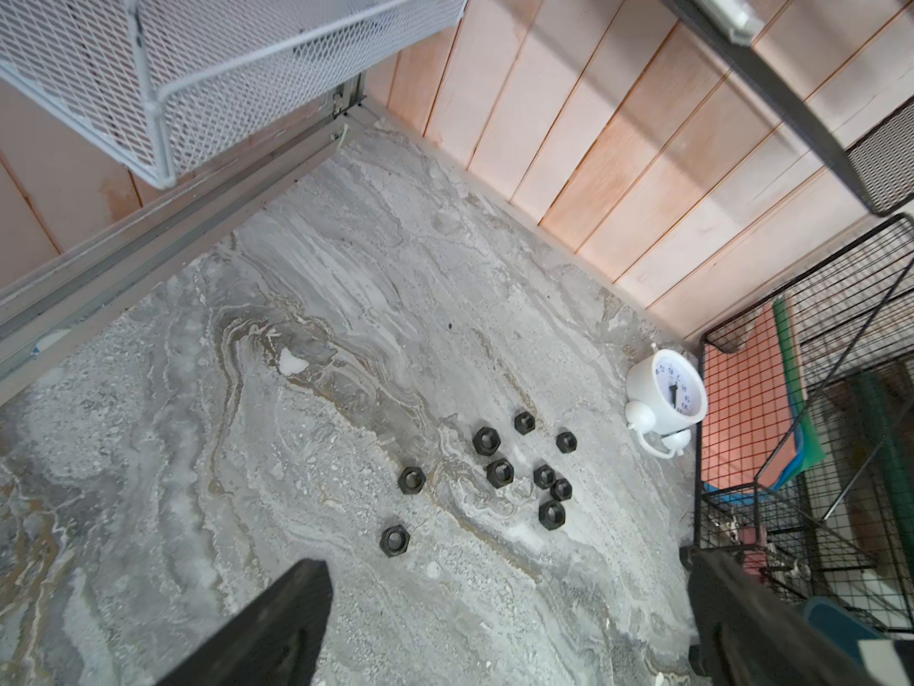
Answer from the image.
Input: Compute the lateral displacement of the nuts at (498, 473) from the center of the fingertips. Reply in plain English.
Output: 0.4 in left to line up with the nuts at (498, 473).
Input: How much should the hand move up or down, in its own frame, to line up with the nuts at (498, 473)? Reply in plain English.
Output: The up/down move of the end effector in its own frame that lines it up with the nuts at (498, 473) is 5.8 in down.
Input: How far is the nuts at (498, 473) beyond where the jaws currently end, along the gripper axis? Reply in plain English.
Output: The nuts at (498, 473) are 7.3 in ahead.
